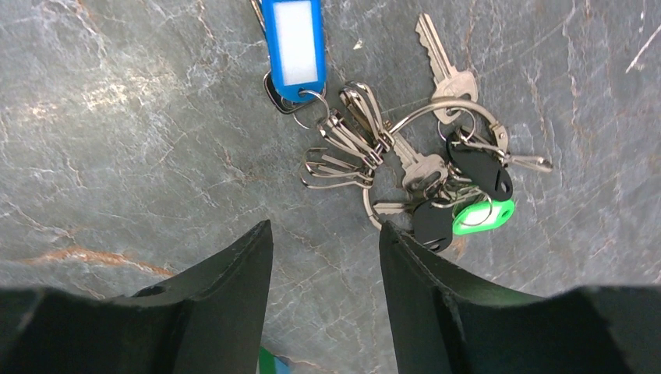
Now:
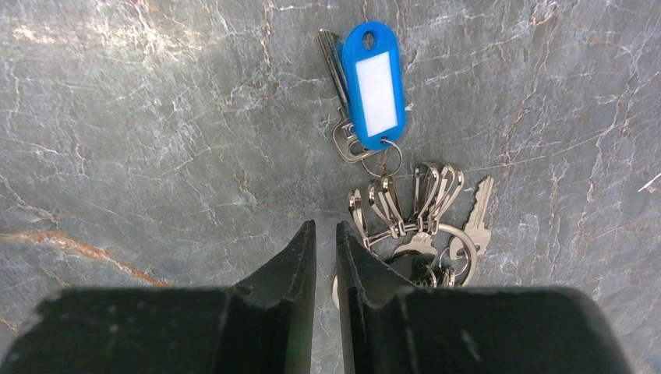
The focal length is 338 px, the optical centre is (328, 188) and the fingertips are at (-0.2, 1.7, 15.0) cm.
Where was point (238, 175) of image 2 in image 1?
[219, 153]
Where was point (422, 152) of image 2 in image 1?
[386, 86]
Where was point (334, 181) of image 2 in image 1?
[309, 136]
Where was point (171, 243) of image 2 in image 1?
[179, 234]
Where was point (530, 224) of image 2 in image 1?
[521, 135]
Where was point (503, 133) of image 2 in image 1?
[461, 47]
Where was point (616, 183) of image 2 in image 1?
[599, 69]
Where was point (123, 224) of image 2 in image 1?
[130, 225]
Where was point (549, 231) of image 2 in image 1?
[545, 137]
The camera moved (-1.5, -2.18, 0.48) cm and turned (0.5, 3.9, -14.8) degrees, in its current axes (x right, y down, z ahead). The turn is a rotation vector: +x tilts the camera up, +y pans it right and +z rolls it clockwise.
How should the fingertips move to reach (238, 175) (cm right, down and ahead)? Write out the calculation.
In image 1: (219, 153)
Lens distortion: small
Without the rotation = (219, 153) rotated by (-0.5, -3.9, 14.8) degrees = (206, 125)
Disparity in y = 125 − 175 = -50 px
Pixels from centre = 125 − 188 = -63 px
Depth = (focal length × move down − pixels from centre × move ahead) ÷ disparity = (338 × (-2.18) − (-63) × 0.48) ÷ (-50) = (-736.84 − (-30.24)) ÷ (-50) = -706.6 ÷ (-50) = 14.1 cm
Right of the camera = (x − centre x) × depth ÷ focal length = (238 − 328) × 14.1 ÷ 338 = -3.8 cm
Down from the camera = (y − centre y) × depth ÷ focal length = (175 − 188) × 14.1 ÷ 338 = -0.5 cm
From the fingertips = (right, down, depth) − fingertips = (-3.8, -0.5, 14.1) − (-0.2, 1.7, 15.0) = (-3.6, -2.2, -0.9) cm
Between the fingers? no
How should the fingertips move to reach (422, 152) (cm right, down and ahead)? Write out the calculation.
In image 1: (386, 86)
Lens distortion: small
Without the rotation = (386, 86) rotated by (-0.5, -3.9, 14.8) degrees = (386, 105)
Disparity in y = 105 − 152 = -47 px
Pixels from centre = 105 − 188 = -83 px
Depth = (focal length × move down − pixels from centre × move ahead) ÷ disparity = (338 × (-2.18) − (-83) × 0.48) ÷ (-47) = (-736.84 − (-39.84)) ÷ (-47) = -697 ÷ (-47) = 14.8 cm
Right of the camera = (x − centre x) × depth ÷ focal length = (422 − 328) × 14.8 ÷ 338 = 4.1 cm
Down from the camera = (y − centre y) × depth ÷ focal length = (152 − 188) × 14.8 ÷ 338 = -1.6 cm
From the fingertips = (right, down, depth) − fingertips = (4.1, -1.6, 14.8) − (-0.2, 1.7, 15.0) = (4.3, -3.3, -0.2) cm
Between the fingers? no
